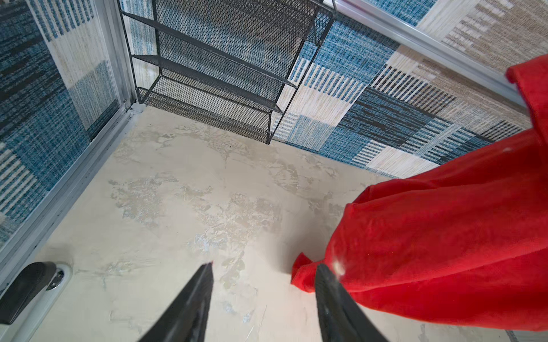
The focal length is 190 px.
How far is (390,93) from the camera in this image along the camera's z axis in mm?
538

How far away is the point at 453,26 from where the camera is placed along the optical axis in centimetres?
41.1

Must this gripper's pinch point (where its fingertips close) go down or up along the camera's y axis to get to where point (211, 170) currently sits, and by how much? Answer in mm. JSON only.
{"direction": "up", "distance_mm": 38}

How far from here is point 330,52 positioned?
47.4 centimetres

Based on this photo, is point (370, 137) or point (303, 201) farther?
point (370, 137)

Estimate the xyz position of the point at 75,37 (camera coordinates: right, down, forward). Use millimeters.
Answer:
(-365, -233, 371)

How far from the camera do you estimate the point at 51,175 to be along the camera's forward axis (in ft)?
1.302

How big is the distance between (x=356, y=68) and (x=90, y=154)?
687 millimetres

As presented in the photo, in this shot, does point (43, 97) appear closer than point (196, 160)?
Yes

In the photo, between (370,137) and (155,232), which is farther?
(370,137)

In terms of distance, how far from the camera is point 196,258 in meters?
0.381

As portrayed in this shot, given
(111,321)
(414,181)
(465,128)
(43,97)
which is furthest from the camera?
(465,128)

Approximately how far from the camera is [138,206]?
39.9cm

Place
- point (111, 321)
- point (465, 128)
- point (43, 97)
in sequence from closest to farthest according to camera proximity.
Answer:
point (111, 321), point (43, 97), point (465, 128)

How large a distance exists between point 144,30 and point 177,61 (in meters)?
0.085

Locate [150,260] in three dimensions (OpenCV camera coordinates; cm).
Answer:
(-21.0, 16.4, 35.4)

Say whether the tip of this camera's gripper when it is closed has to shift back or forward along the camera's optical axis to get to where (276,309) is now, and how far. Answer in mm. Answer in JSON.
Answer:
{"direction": "forward", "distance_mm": 283}

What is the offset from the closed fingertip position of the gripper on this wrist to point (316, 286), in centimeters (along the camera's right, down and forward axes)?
(2.6, 0.4, -0.2)

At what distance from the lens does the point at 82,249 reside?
332 millimetres

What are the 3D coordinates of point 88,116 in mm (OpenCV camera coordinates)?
(-420, -109, 458)

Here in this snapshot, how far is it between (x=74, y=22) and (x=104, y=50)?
0.100 meters

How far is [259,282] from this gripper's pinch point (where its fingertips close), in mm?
346

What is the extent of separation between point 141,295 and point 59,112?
0.366m

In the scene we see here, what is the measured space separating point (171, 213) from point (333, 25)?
52.9 cm

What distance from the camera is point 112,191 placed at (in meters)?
0.397

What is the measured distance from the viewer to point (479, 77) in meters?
0.457

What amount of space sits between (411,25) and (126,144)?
0.695m
